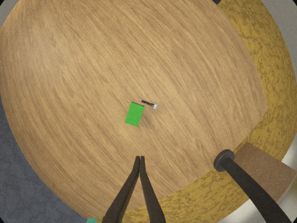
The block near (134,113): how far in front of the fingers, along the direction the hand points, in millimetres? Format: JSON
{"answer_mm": 143}
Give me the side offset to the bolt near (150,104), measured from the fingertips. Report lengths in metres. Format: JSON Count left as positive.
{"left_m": -0.017}
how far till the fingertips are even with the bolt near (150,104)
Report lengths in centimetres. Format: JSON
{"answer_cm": 15.4}
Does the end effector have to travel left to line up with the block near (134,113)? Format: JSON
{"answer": true}
